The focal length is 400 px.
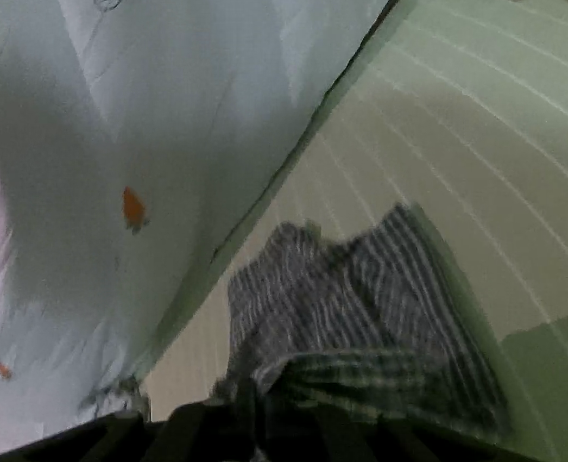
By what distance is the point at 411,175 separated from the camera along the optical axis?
34.3 cm

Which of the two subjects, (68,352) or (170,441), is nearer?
(170,441)

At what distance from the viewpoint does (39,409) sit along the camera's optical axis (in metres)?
0.632

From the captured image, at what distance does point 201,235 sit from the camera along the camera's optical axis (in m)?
0.589

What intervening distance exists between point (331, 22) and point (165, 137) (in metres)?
0.248

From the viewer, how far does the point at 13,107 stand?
0.360 m

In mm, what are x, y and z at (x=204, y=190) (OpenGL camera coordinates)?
(-107, 56, -544)

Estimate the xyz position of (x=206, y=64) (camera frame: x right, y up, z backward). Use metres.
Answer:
(-0.088, 0.197, -0.439)

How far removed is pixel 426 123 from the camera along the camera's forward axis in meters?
0.348

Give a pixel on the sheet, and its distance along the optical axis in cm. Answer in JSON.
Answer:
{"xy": [524, 180], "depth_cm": 24.5}

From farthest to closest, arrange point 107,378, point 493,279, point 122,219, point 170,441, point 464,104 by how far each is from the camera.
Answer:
point 107,378 > point 122,219 > point 464,104 > point 493,279 > point 170,441

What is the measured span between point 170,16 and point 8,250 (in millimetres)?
353

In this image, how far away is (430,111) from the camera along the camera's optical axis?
0.348m

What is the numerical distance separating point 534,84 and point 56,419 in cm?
92.6

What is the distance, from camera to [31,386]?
0.587 metres

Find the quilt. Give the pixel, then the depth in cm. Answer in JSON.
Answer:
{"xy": [37, 152], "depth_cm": 40.1}

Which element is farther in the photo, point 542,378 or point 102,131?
point 102,131

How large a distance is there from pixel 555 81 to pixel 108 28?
0.417 meters

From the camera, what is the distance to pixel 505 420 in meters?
0.192
